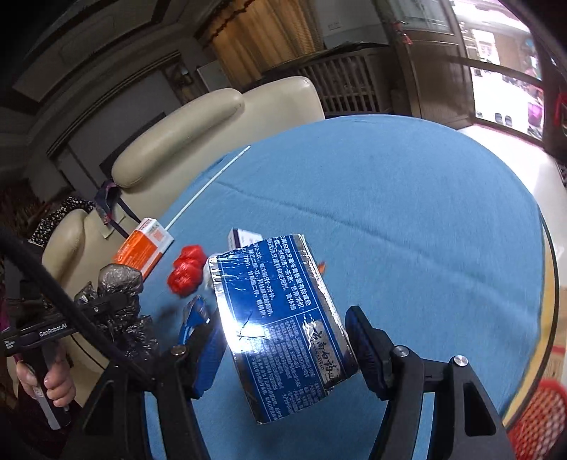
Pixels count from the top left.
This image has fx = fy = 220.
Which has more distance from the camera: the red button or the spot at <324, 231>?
not in frame

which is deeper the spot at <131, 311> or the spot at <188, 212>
spot at <188, 212>

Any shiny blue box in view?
yes

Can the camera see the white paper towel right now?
no

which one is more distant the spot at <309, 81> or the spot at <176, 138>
spot at <309, 81>

